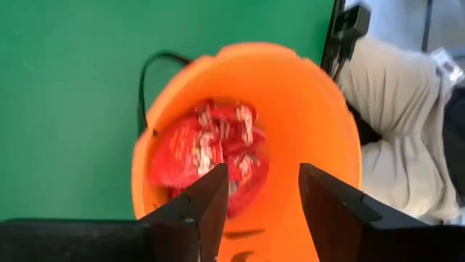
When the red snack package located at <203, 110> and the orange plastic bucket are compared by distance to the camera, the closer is the orange plastic bucket.
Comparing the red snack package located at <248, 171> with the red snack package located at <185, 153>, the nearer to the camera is the red snack package located at <185, 153>.
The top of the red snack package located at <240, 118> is 40 mm above the table.
